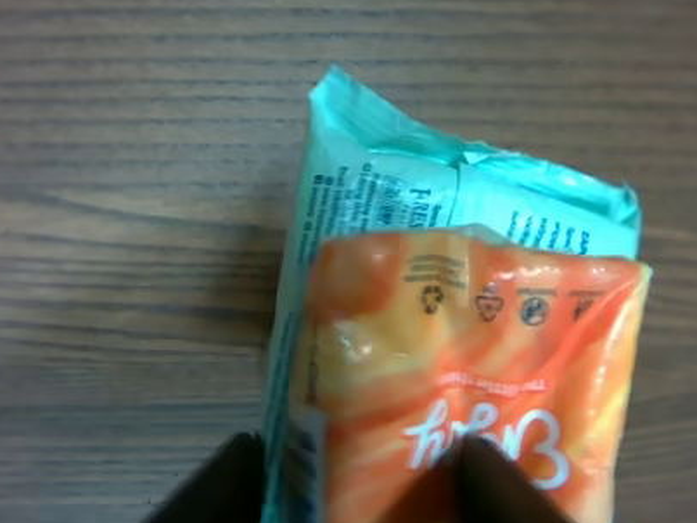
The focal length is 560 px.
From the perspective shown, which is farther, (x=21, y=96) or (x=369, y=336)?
(x=21, y=96)

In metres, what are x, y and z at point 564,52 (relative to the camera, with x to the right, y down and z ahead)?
(0.090, -0.087, 0.230)

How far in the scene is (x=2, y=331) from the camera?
18.9cm

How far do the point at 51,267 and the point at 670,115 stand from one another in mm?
255

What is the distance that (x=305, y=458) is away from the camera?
0.084 m

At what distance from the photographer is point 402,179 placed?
10.0 centimetres

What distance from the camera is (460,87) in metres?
0.221

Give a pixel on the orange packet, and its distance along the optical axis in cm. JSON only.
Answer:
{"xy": [478, 348], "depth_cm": 8.5}

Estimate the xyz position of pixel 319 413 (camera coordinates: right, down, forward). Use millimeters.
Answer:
(-4, 22, 83)

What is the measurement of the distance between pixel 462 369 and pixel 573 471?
0.081 ft

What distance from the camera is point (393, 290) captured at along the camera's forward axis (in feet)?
0.270

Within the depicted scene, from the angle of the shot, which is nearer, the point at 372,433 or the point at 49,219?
the point at 372,433

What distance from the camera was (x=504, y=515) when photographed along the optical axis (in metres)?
0.066

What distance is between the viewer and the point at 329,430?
0.082 meters

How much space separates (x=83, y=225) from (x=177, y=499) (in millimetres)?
148

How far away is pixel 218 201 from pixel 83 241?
47 millimetres

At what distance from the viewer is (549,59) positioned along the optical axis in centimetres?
22.8

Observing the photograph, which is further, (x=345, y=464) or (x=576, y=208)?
(x=576, y=208)
